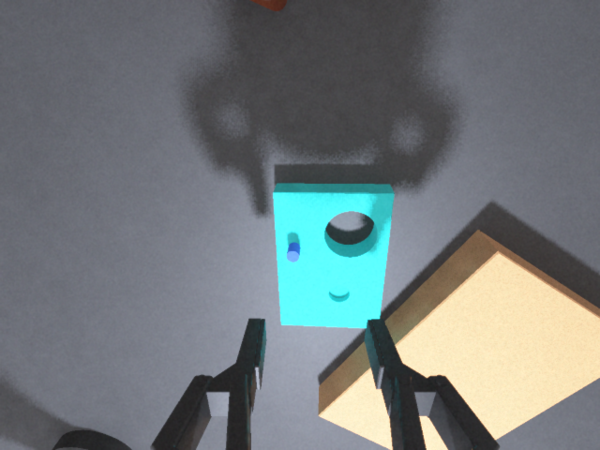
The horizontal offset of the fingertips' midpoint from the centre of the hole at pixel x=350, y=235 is 4 cm.
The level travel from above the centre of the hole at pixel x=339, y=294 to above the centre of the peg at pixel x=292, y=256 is 4 cm.
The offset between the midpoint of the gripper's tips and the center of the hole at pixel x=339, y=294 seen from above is 2 cm.
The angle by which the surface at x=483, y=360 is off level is 0 deg.
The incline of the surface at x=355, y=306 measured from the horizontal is 0 deg.
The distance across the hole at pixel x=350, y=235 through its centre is 3 cm.
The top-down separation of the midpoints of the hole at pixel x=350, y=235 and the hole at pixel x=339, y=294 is 4 cm.
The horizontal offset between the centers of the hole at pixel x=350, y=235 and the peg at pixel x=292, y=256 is 4 cm.
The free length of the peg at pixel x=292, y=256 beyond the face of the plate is 1 cm.
